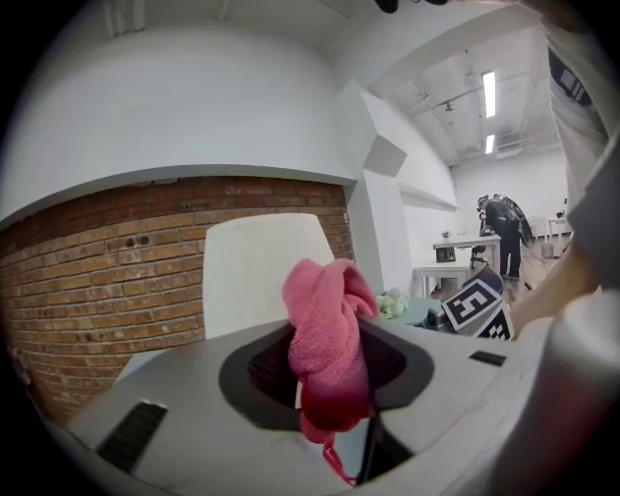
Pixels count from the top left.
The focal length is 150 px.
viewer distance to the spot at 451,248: 86 centimetres
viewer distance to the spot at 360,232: 88 centimetres
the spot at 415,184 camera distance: 126 centimetres
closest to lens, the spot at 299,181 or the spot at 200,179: the spot at 200,179
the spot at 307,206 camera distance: 78 centimetres
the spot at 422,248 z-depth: 157 centimetres
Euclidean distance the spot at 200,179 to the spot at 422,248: 218 centimetres
